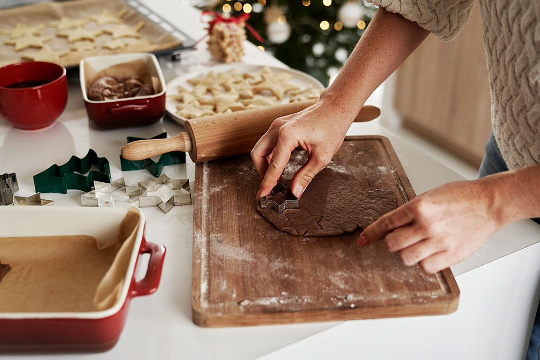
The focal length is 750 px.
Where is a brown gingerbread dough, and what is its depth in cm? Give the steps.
Location: (333, 206)
Opposite edges: (264, 217), (394, 195)
Apparent span = √((394 − 264)² + (217 − 195)²) = 132 px
Physical span ≈ 18.0 cm
Depth = focal length × physical span / apparent span = 750 × 18.0 / 132 = 102.3 cm
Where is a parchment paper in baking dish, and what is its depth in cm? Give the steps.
Location: (122, 71)
Opposite edges: (84, 71), (157, 74)
Apparent span = √((157 − 84)² + (74 − 71)²) = 73 px
Physical span ≈ 12.7 cm
Depth = focal length × physical span / apparent span = 750 × 12.7 / 73 = 130.5 cm
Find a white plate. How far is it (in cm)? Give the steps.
Location: (241, 67)
Opposite edges: (167, 90), (319, 81)
Apparent span = √((319 − 167)² + (90 − 81)²) = 152 px
Physical span ≈ 27.9 cm
Depth = focal length × physical span / apparent span = 750 × 27.9 / 152 = 137.7 cm
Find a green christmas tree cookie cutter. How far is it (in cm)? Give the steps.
Location: (71, 175)
Opposite edges: (34, 184), (109, 165)
Apparent span = √((109 − 34)² + (184 − 165)²) = 77 px
Physical span ≈ 11.3 cm
Depth = focal length × physical span / apparent span = 750 × 11.3 / 77 = 110.1 cm
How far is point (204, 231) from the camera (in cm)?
98.7
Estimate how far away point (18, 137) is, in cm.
121.9
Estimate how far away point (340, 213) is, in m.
1.015
